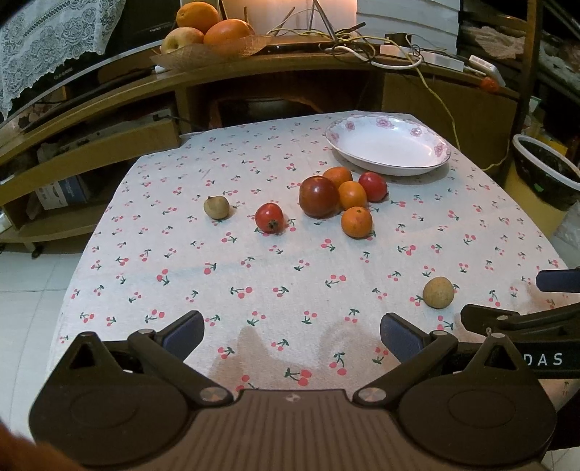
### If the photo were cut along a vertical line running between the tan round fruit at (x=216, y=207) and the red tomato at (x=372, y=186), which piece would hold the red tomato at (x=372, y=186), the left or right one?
right

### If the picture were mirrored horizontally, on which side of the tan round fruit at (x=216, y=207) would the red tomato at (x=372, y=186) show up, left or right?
left

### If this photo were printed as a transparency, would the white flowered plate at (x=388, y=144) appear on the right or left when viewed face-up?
right

